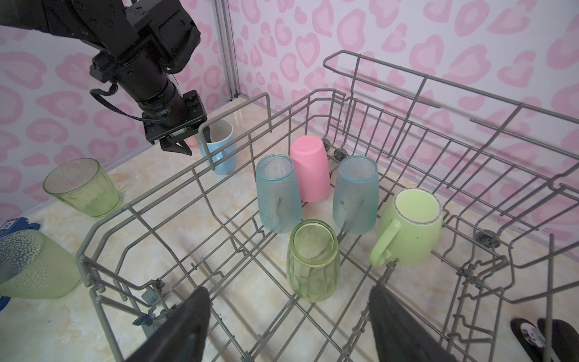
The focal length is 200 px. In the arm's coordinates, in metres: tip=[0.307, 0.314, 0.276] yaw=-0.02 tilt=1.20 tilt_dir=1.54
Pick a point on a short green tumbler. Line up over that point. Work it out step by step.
Short green tumbler: at (83, 188)
Going straight down, the gripper lands at: (283, 350)
Offset right in the image: about -0.349 m
Offset up in the image: about 0.208 m
Image right, in the arm's axes = (cos(yaw), sin(yaw)) = (cos(-0.02), sin(-0.02)) = (1.000, -0.020)
Image up, in the arm's axes = (-sin(yaw), cos(yaw)) = (0.020, 1.000)
Move = offset right * image right + offset up * image up = -0.349 * (1.000, -0.020) + 0.208 * (0.020, 1.000) = (-0.345, 0.215) m
New position = tip + move = (0.307, 0.314) + (-0.345, 0.215) = (-0.038, 0.529) m
Length of the move = sqrt((-0.345)^2 + 0.215^2) = 0.407 m
Lined up already (within 0.02 m)? 0.407 >= 0.02, so no
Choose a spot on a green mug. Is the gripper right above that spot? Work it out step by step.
Green mug: at (410, 231)
Going straight down, the gripper lands at: (283, 350)
Offset right in the image: about 0.169 m
Offset up in the image: about 0.106 m
Image right, in the arm's axes = (cos(yaw), sin(yaw)) = (cos(-0.02), sin(-0.02)) = (1.000, -0.020)
Image up, in the arm's axes = (-sin(yaw), cos(yaw)) = (0.020, 1.000)
Move = offset right * image right + offset up * image up = 0.169 * (1.000, -0.020) + 0.106 * (0.020, 1.000) = (0.171, 0.103) m
New position = tip + move = (0.307, 0.314) + (0.171, 0.103) = (0.478, 0.417) m
Length of the move = sqrt(0.171^2 + 0.103^2) = 0.200 m
Lined up (within 0.02 m)? 0.200 >= 0.02, so no
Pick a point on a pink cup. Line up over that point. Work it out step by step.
Pink cup: at (310, 172)
Going straight down, the gripper lands at: (283, 350)
Offset right in the image: about 0.046 m
Offset up in the image: about 0.226 m
Image right, in the arm's axes = (cos(yaw), sin(yaw)) = (cos(-0.02), sin(-0.02)) = (1.000, -0.020)
Image up, in the arm's axes = (-sin(yaw), cos(yaw)) = (0.020, 1.000)
Move = offset right * image right + offset up * image up = 0.046 * (1.000, -0.020) + 0.226 * (0.020, 1.000) = (0.051, 0.225) m
New position = tip + move = (0.307, 0.314) + (0.051, 0.225) = (0.358, 0.539) m
Length of the move = sqrt(0.051^2 + 0.225^2) = 0.231 m
Lined up already (within 0.02 m)? 0.231 >= 0.02, so no
